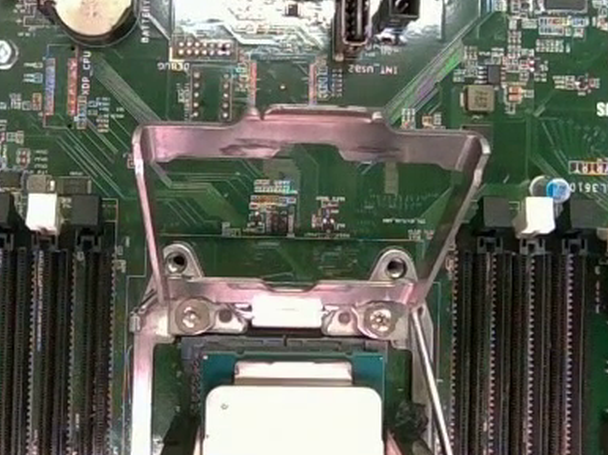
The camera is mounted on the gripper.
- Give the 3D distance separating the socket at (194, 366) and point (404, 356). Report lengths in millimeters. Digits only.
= 53
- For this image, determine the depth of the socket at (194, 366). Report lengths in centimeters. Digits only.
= 15.7
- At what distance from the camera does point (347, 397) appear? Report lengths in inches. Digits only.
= 6.0
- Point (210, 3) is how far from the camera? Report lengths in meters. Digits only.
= 0.158
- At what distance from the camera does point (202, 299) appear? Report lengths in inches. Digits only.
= 6.1
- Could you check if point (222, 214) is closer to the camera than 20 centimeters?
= yep
